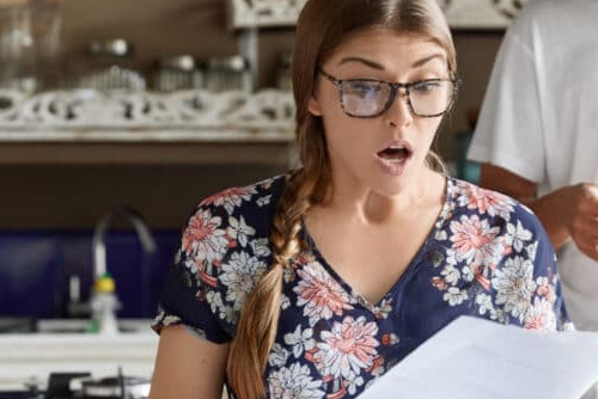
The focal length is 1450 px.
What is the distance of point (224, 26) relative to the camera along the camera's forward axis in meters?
4.55

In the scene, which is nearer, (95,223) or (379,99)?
(379,99)

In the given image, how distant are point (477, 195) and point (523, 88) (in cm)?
38

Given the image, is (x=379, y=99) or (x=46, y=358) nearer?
(x=379, y=99)

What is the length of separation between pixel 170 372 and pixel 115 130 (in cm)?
246

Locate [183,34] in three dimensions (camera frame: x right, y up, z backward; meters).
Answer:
(-0.36, 0.52, -4.55)

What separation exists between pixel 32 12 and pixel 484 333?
340 cm

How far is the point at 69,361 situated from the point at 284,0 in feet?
4.11

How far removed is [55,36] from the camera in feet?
14.5

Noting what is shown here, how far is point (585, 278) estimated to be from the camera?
2.11 meters

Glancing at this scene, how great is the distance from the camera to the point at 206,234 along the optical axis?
5.87 ft

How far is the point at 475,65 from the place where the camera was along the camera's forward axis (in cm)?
454

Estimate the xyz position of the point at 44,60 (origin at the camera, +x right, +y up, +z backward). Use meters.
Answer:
(-0.77, 0.42, -4.40)

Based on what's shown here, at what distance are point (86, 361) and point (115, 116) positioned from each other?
0.71m

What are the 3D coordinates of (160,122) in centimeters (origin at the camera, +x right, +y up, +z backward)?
(-39, 22, -413)

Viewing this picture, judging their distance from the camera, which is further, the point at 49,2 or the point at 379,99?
the point at 49,2

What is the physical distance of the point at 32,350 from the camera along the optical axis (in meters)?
3.89

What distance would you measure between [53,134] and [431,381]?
2.93 m

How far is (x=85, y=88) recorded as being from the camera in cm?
418

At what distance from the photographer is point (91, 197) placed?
457cm

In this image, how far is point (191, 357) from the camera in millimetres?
1751
